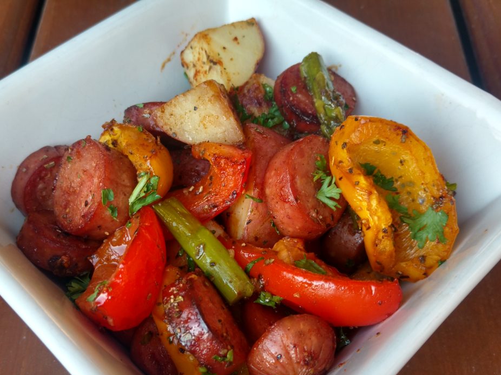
Prompt: Is the breadth of the potato wedge seen at [200, 116] smaller than 4.1 cm? Return a boolean.
Response: true

Prompt: how long is the thing, the red skin potato seen at [248, 208]
(Unit: centimetres) No need to be exact. Digits only.
Response: 4

Prompt: I'd like to know the distance between the potato wedge seen at [200, 116] and the red skin potato seen at [248, 208]. (Unit: centimetres) No need to be exact. Digits only.
Response: 4

Prompt: How long is the cut sausage round seen at [204, 324] in reality in centimetres? No need to be exact. Digits only.
Response: 4

Prompt: How far does the red bell pepper seen at [321, 289] extend at its longest in centimetres? No need to be exact. Digits only.
Response: 6

